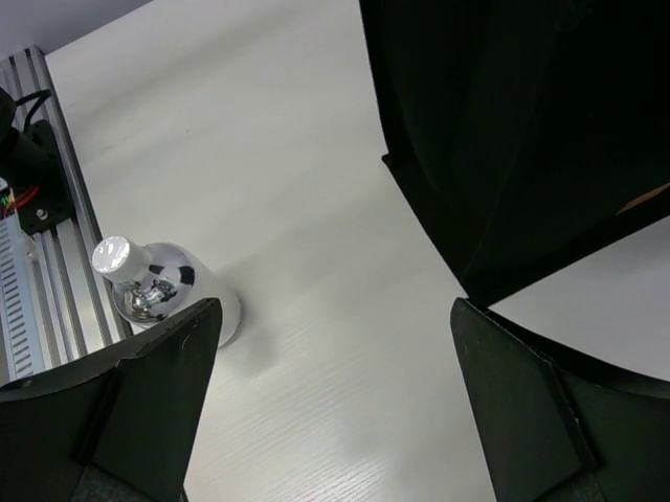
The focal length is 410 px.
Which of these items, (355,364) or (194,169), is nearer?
(355,364)

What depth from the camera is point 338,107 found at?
21.01 inches

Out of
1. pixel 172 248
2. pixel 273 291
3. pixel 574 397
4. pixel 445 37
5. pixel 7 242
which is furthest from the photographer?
pixel 7 242

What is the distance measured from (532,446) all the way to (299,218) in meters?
0.403

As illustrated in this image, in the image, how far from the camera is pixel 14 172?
52.2 cm

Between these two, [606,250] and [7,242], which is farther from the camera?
[7,242]

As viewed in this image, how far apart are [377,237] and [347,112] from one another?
0.188 metres

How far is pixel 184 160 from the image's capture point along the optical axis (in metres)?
0.540

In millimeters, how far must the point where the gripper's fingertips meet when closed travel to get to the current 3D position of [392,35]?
233

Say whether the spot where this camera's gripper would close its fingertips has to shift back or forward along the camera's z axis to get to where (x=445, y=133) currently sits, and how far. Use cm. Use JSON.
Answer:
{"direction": "forward", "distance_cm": 15.7}

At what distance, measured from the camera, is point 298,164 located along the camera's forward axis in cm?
50.5

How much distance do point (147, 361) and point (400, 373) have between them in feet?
1.045

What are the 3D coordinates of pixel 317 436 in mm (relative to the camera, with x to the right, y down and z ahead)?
(-20, 165, 372)

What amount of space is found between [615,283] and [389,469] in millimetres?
270

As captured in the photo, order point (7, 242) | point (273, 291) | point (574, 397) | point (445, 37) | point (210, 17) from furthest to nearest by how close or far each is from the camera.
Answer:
point (210, 17), point (7, 242), point (273, 291), point (445, 37), point (574, 397)

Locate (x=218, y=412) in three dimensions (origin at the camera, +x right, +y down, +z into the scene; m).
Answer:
(-0.117, 0.153, 0.396)

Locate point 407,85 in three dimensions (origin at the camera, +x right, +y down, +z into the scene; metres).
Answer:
(0.052, -0.129, 0.310)

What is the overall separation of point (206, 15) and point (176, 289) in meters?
0.551

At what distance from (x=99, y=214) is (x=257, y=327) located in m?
0.277

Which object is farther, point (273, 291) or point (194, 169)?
point (194, 169)

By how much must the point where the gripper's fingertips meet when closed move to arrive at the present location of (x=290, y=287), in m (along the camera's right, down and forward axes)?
(-0.050, 0.014, 0.290)

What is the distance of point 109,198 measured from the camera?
536 millimetres

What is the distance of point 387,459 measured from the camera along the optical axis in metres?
0.355

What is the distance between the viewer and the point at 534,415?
0.088 m

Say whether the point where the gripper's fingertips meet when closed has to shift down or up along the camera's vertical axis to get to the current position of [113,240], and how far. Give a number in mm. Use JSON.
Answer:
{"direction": "up", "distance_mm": 31}

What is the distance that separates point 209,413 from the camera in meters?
0.397

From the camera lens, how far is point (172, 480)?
4.25 inches
